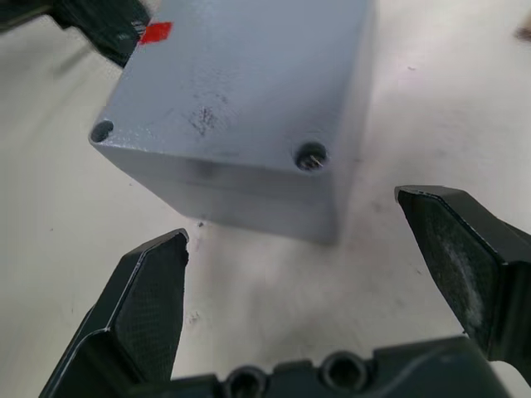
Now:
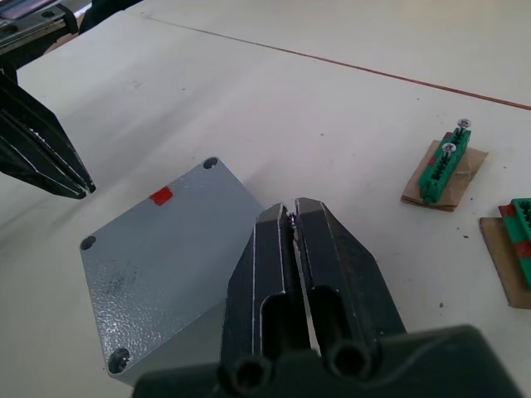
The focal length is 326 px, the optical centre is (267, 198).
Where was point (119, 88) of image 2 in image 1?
out of view
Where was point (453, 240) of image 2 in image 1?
out of view
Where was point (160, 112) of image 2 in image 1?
out of view
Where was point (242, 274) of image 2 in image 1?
on the gripper
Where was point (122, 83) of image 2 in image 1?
out of view
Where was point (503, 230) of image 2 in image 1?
out of view
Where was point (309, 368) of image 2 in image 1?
on the gripper
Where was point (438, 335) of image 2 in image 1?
on the gripper
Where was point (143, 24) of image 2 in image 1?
out of view
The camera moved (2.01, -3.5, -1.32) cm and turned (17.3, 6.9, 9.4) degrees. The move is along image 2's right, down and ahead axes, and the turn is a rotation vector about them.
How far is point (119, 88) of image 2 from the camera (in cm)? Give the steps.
Same point in image 1: out of view, so can't triangulate
Depth ≈ 35.3 cm
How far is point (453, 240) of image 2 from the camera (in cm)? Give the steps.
Same point in image 1: out of view, so can't triangulate
Depth ≈ 16.9 cm
